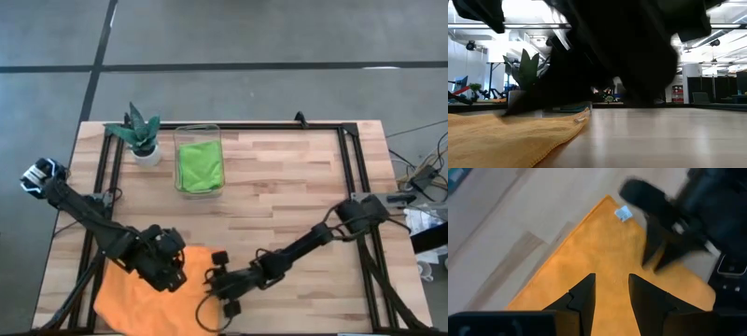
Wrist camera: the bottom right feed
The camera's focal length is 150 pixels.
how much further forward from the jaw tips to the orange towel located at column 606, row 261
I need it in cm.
13.4 cm
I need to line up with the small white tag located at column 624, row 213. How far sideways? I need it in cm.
right by 3.3 cm
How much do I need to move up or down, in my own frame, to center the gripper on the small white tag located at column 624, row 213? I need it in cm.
up by 3.0 cm
